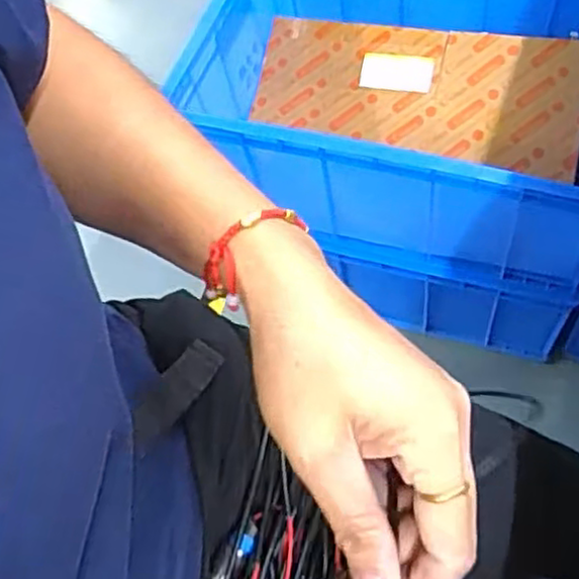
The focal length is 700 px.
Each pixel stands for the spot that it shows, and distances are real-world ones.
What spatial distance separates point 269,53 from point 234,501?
2.458 ft

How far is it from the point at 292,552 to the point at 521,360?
0.757 m

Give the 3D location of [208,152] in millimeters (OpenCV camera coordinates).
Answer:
(-40, -69, 348)

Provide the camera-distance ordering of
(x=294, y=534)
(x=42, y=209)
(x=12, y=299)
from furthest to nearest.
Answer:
(x=294, y=534) > (x=42, y=209) > (x=12, y=299)

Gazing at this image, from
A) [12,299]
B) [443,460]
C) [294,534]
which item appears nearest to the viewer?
[12,299]

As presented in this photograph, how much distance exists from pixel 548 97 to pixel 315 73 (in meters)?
0.327

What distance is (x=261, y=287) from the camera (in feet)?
0.970

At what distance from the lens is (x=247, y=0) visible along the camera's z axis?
3.092 ft

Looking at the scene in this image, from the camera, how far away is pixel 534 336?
0.992 metres

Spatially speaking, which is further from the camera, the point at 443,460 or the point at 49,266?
the point at 443,460

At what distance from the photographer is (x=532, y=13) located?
0.925 m

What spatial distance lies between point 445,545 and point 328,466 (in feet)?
0.159

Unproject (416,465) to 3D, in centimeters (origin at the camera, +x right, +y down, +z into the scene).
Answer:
(4.6, 6.1, 25.9)

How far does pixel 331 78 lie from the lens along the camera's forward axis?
0.961 m

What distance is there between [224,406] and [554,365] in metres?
0.752

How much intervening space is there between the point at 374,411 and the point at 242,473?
0.604ft

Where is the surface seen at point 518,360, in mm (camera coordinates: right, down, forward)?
(349, 104, 1059)

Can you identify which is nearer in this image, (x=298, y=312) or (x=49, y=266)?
(x=49, y=266)

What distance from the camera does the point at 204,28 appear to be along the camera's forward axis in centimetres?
86.4

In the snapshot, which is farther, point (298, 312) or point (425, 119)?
point (425, 119)

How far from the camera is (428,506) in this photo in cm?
26.1

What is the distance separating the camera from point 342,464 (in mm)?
271

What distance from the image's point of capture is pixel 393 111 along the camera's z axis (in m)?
0.928
